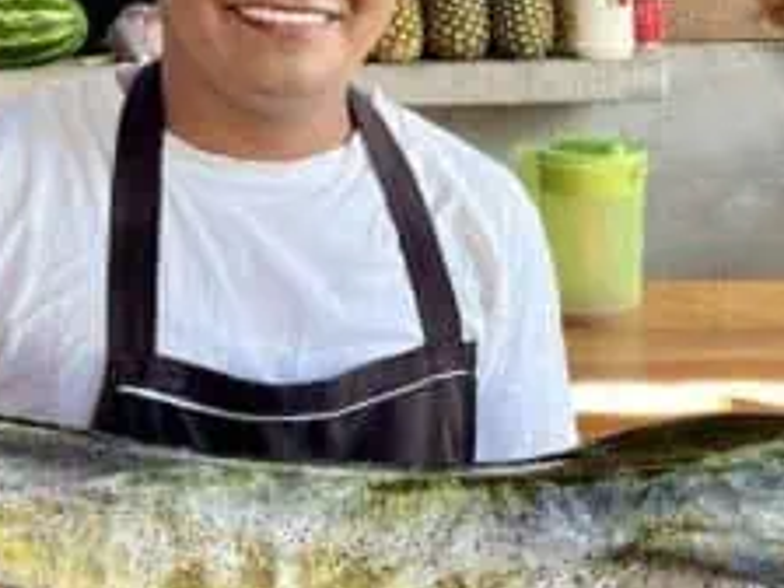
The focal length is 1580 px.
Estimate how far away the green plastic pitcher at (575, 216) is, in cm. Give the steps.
Edge pixels: (582, 137), (582, 319)
Real span ≈ 34.9 cm
Apparent span = 319 − 137 = 182 px
Distance = focal length × real span ÷ apparent span = 1580 × 34.9 ÷ 182 = 303.0 cm
